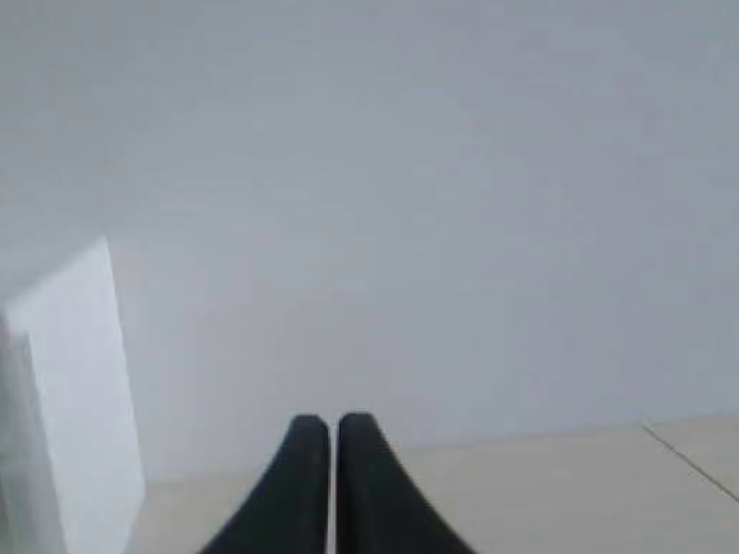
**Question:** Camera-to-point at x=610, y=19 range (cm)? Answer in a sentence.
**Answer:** It's roughly 64.1 centimeters from the lens.

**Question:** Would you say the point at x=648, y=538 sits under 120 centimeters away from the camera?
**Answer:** Yes.

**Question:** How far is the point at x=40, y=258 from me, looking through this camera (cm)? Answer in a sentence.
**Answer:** The point at x=40, y=258 sits about 62.4 centimeters away.

